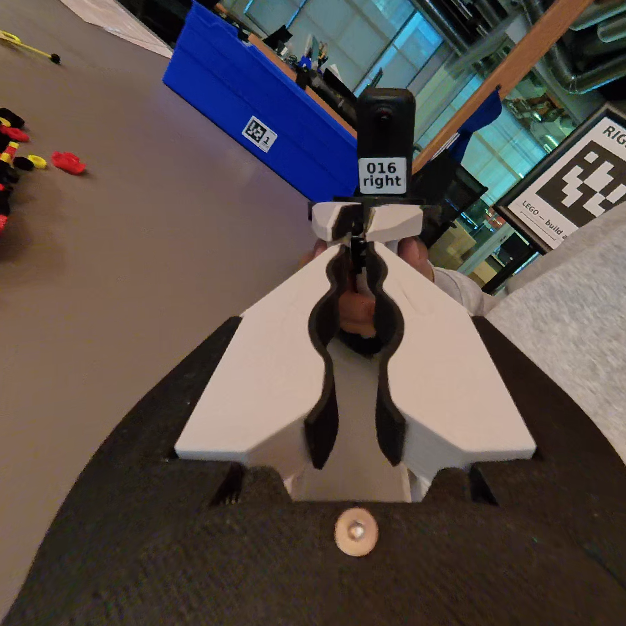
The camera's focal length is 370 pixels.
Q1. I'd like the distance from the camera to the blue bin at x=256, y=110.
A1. 18.9 inches.

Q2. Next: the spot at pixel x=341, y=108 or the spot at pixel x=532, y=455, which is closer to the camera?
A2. The spot at pixel x=532, y=455.

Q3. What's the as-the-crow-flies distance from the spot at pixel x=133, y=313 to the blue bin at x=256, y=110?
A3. 15.7 inches.

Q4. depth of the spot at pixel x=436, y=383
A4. 3.0 inches.

